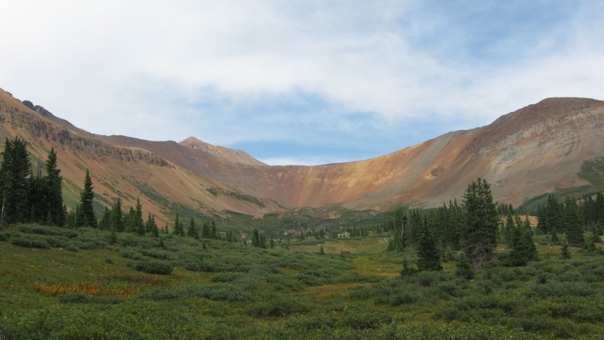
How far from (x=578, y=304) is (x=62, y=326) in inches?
1018

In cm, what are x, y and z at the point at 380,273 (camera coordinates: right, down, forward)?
(1306, 1706, 6341)

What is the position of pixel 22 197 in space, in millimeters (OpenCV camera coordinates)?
(-41112, 4050, 56281)

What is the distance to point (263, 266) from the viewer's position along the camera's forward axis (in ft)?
172

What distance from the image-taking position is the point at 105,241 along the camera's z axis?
4756 cm

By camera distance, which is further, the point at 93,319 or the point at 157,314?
the point at 157,314

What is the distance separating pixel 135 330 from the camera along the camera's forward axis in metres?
16.0

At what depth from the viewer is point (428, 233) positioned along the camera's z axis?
48.5m

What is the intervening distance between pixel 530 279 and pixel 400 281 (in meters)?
11.7

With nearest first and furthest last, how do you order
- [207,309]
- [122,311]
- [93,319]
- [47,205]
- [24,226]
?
[93,319], [122,311], [207,309], [24,226], [47,205]

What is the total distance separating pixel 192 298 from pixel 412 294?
1682 cm

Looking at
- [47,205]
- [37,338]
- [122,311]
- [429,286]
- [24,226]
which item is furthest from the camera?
[47,205]

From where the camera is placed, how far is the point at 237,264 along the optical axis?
5128 cm

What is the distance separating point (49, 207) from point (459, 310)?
64473mm

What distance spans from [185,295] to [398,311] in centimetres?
1558

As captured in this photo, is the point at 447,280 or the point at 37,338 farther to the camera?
the point at 447,280

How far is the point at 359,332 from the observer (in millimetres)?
17984

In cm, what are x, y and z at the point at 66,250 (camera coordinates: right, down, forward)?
(-2397, 817, 3891)

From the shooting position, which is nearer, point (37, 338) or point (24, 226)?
point (37, 338)

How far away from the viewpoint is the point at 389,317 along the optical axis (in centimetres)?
2192

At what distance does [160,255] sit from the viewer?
47.2m

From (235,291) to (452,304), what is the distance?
1678 centimetres

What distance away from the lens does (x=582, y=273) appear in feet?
114
